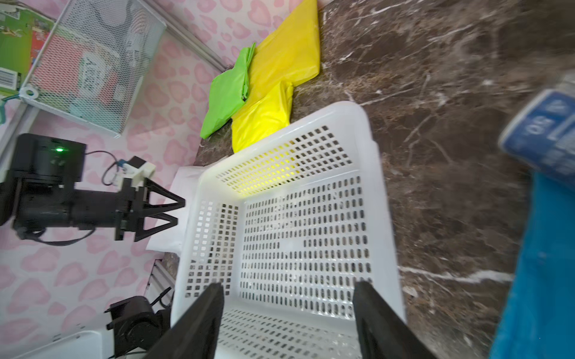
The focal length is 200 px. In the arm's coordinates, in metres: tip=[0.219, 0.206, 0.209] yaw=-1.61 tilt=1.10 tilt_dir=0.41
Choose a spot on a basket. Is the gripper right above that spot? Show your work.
Basket: at (289, 289)
Spot straight below the gripper: (400, 293)
Gap right in the picture: about -0.161 m
Gap up in the picture: about 0.004 m
Picture right, in the arm's axes = (cos(yaw), sin(yaw)) = (cos(-1.61), sin(-1.61)) = (-0.039, -0.999)
Picture up, in the arm's axes = (-sin(yaw), cos(yaw)) = (0.999, -0.039)
Move = gap right * picture right + gap up * picture up = -0.161 * (-0.039, -0.999) + 0.004 * (0.999, -0.039) = (0.010, 0.161) m
New position = tip + move = (0.219, 0.206) + (0.010, 0.161) = (0.229, 0.367) m
Distance to move = sqrt(0.010^2 + 0.161^2) = 0.161 m
Lined up (within 0.02 m)? 0.161 >= 0.02, so no
